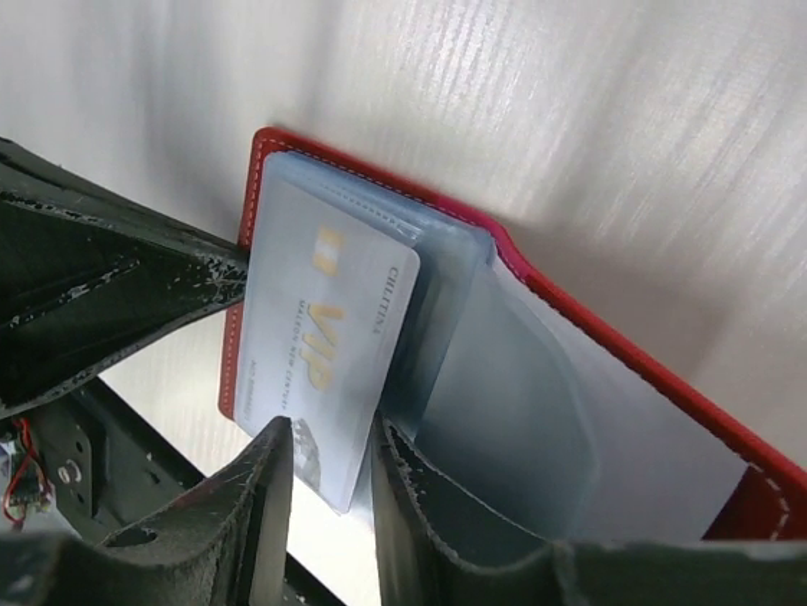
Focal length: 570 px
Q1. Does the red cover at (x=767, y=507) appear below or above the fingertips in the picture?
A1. Below

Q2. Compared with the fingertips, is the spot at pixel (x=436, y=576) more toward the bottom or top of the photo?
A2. Bottom

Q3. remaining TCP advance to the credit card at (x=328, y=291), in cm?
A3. About 2.6 centimeters

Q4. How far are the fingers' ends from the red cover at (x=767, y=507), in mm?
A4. About 95 millimeters

